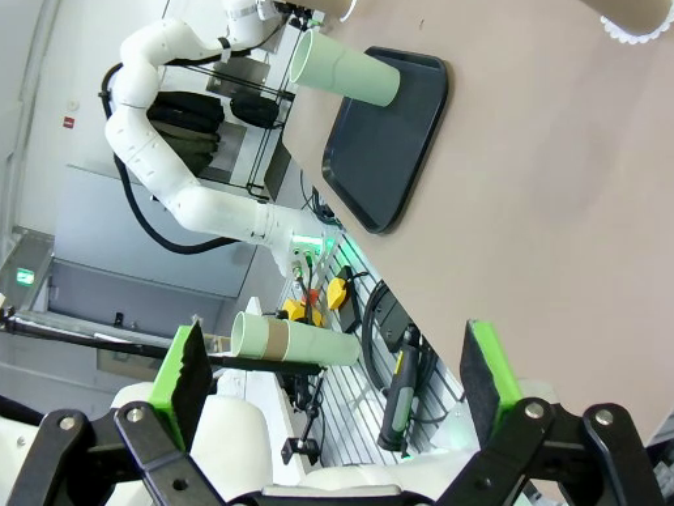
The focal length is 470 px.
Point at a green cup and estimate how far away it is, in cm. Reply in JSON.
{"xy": [324, 64], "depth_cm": 66.5}
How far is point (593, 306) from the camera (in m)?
0.326
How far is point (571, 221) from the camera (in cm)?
36.9
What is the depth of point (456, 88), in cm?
57.7
